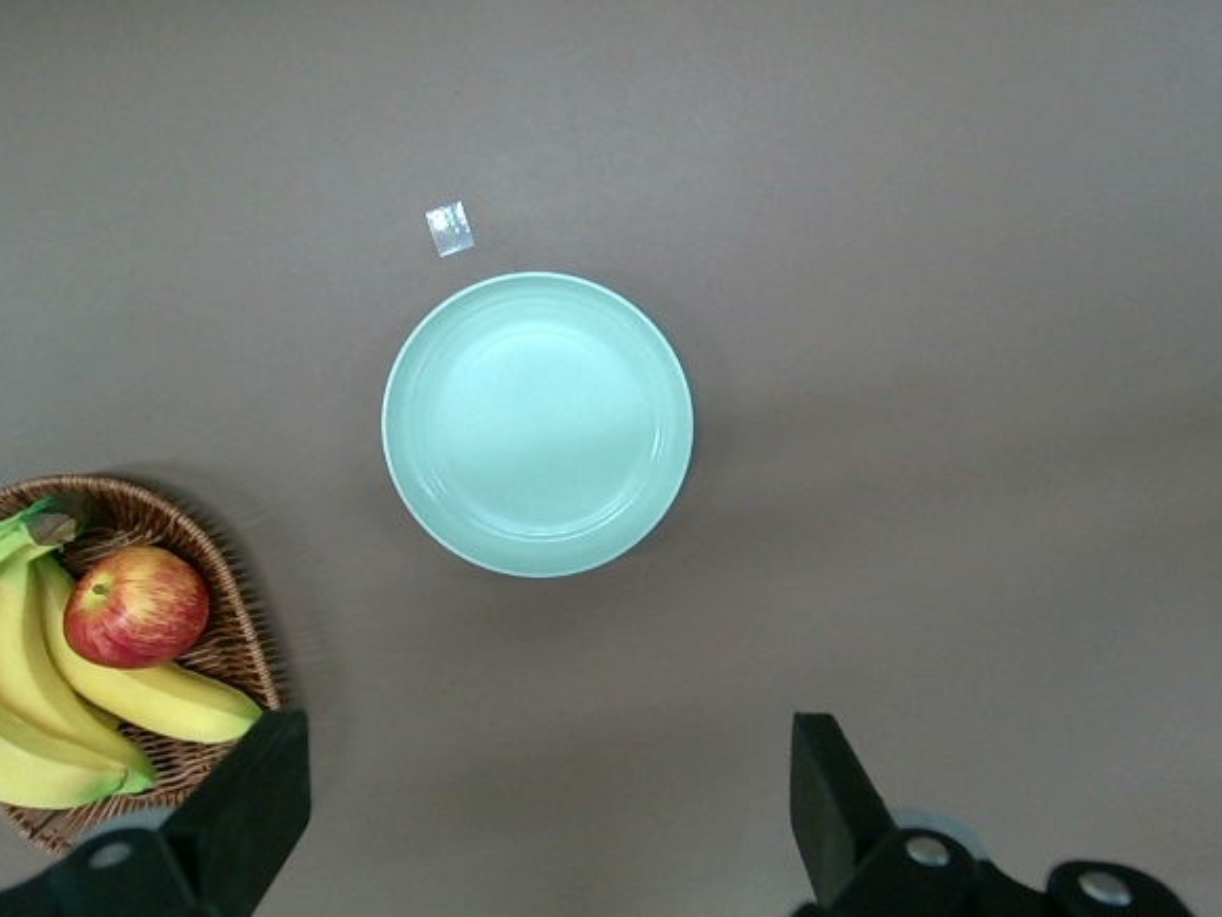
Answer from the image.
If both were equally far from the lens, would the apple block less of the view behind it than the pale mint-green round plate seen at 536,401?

yes

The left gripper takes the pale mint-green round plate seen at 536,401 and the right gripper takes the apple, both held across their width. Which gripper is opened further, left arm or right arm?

left arm

